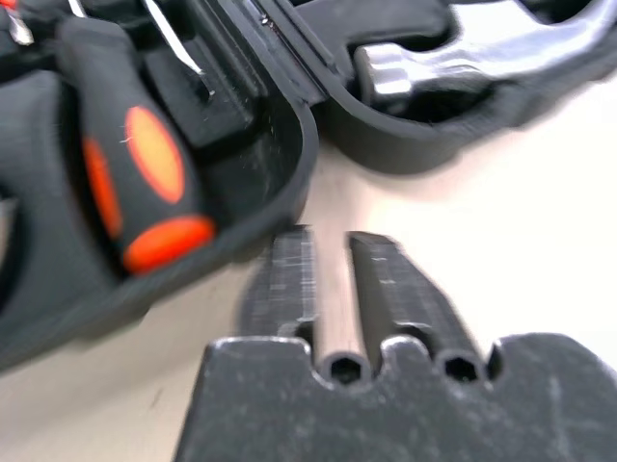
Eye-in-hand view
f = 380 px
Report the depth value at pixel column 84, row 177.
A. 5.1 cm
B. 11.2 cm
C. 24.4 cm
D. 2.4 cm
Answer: B
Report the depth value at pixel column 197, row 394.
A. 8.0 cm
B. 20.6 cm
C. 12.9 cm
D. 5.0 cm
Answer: D
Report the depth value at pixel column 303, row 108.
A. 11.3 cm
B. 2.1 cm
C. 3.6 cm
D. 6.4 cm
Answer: A
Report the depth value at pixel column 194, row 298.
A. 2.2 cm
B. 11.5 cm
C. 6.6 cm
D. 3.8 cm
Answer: B
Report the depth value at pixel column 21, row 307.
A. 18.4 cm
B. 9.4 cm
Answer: B
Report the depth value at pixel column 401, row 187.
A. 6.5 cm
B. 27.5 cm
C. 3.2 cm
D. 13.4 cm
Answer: D
